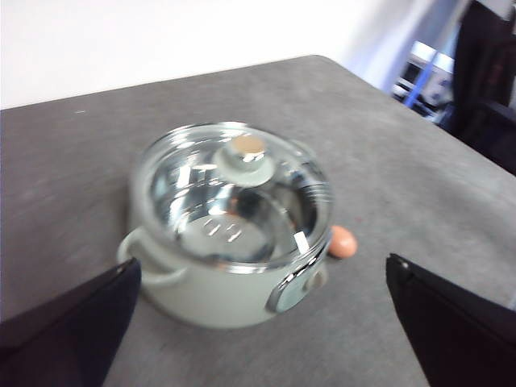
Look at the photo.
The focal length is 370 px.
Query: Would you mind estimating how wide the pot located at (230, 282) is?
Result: 22.0 centimeters
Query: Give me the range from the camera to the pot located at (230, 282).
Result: 35.6 centimeters
